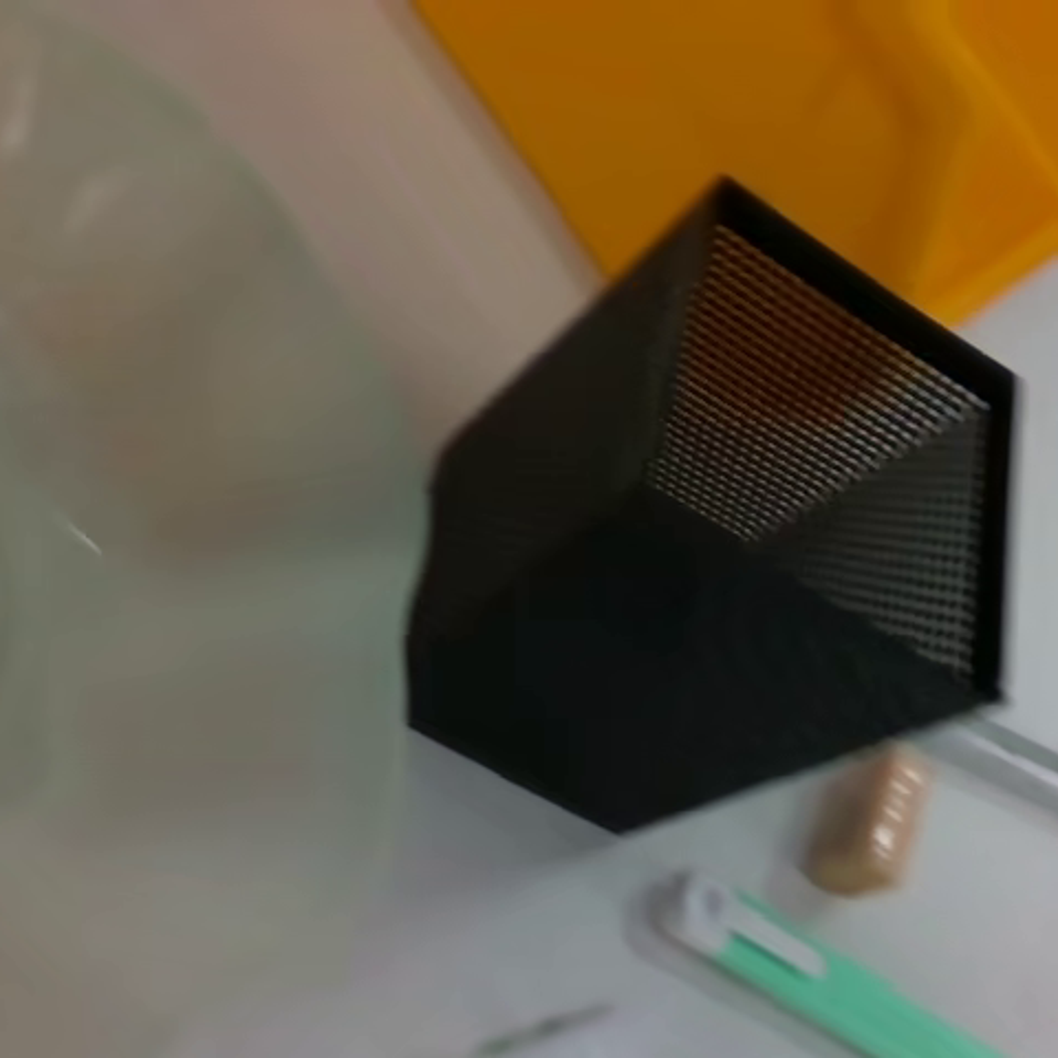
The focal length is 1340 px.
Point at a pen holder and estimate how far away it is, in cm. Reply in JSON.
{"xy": [715, 530], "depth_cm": 20.3}
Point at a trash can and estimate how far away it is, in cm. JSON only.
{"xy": [823, 111], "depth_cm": 29.7}
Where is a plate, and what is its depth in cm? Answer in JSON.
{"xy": [117, 552], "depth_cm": 27.0}
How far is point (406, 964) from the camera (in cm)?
26.9
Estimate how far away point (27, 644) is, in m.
0.26
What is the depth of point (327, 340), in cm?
25.3
